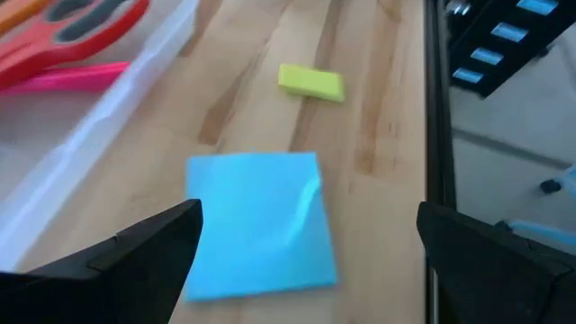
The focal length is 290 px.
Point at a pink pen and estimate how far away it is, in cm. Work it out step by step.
Position in the image: (68, 76)
Edge pixels: (63, 69), (66, 91)
Size in the image = √((66 - 63)² + (91 - 69)²) = 22 px
Physical size ≈ 1.3 cm
Distance from the camera = focal length × physical size / size in the image = 290 × 1.3 / 22 = 17.1 cm
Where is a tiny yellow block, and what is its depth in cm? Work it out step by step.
Position in the image: (311, 81)
Edge pixels: (278, 76), (344, 88)
Size in the image = √((344 - 278)² + (88 - 76)²) = 67 px
Physical size ≈ 5.0 cm
Distance from the camera = focal length × physical size / size in the image = 290 × 5.0 / 67 = 21.6 cm
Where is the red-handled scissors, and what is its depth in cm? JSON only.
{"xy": [81, 26], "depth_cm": 17.2}
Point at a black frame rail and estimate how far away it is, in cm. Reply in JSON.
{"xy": [433, 135], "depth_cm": 21.8}
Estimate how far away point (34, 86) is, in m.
0.16
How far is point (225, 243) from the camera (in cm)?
15.1
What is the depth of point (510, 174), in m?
1.41
